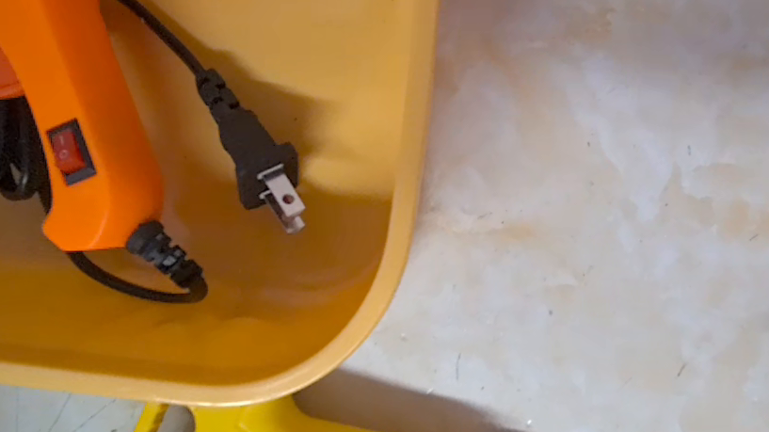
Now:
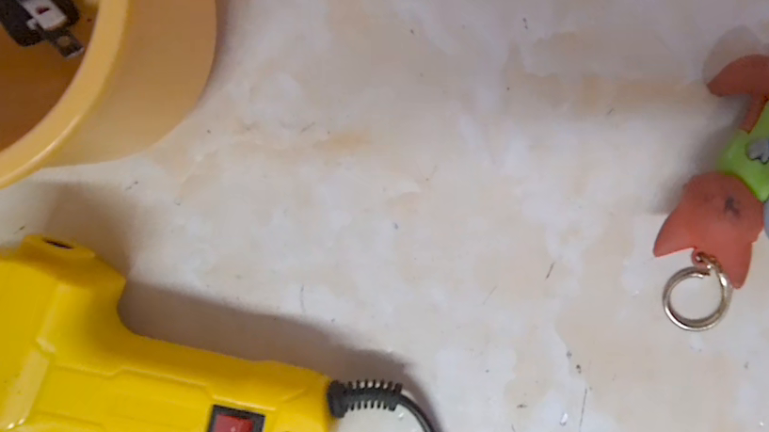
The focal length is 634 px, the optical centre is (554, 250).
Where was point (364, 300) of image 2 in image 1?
[512, 375]
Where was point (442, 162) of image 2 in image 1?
[600, 262]
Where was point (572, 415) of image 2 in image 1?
out of view
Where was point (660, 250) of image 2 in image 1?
out of view
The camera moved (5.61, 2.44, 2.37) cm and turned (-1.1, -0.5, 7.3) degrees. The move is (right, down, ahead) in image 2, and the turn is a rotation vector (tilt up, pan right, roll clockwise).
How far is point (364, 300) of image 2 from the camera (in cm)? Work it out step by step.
In image 1: (512, 375)
Lens distortion: small, but non-square pixels can throw off triangulation
Depth ≈ 21.4 cm
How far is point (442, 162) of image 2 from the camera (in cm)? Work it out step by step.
In image 1: (600, 262)
Lens distortion: small
Without the rotation = (600, 262) rotated by (1.1, 0.5, -7.3) degrees = (606, 244)
Shift in x = 606 − 442 = 164 px
Pixels from centre = 606 − 554 = 52 px
Depth = (focal length × move right − pixels from centre × move ahead) ÷ shift = (634 × 5.61 − 52 × 2.37) ÷ 164 = (3556.74 − 123.24) ÷ 164 = 3433.5 ÷ 164 = 20.9 cm
